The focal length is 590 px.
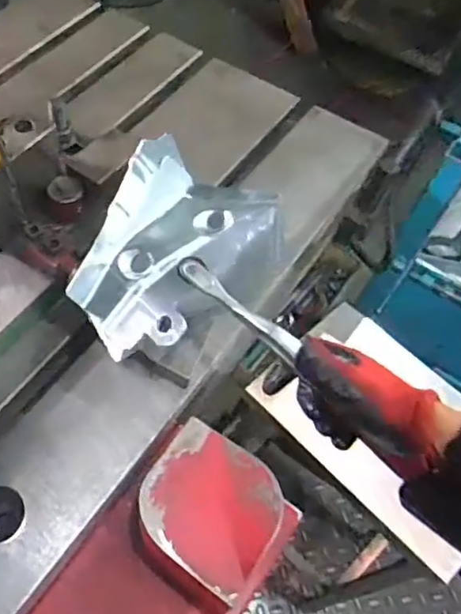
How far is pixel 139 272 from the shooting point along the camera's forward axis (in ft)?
1.877

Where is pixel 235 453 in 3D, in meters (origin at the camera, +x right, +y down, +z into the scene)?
(-0.002, 0.133, 0.565)

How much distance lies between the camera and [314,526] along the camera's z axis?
1328 millimetres

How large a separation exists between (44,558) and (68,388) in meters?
0.161

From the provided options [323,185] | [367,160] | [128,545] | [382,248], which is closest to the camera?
[128,545]

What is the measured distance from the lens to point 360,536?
1278 millimetres

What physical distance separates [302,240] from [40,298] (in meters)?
0.316

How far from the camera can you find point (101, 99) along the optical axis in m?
0.798

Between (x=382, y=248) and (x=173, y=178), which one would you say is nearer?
(x=173, y=178)

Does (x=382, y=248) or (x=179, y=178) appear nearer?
(x=179, y=178)

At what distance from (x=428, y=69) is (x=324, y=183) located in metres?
2.030

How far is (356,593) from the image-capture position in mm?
1217

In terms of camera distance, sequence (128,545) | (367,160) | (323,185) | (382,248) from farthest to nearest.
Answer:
1. (382,248)
2. (367,160)
3. (323,185)
4. (128,545)

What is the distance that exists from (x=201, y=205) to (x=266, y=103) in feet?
1.192

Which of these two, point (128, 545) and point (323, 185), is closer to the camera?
point (128, 545)

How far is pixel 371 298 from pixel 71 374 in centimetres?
61.3

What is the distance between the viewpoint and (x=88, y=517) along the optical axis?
53.3 centimetres

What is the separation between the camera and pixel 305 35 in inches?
102.63

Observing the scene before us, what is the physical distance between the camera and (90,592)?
1.843 feet

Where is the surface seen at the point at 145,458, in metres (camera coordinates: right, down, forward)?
(-0.089, 0.148, 0.586)

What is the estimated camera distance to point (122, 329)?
562 millimetres

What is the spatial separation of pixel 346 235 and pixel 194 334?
387mm

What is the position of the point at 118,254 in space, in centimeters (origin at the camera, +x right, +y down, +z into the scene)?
(-11.6, -5.4, 58.2)
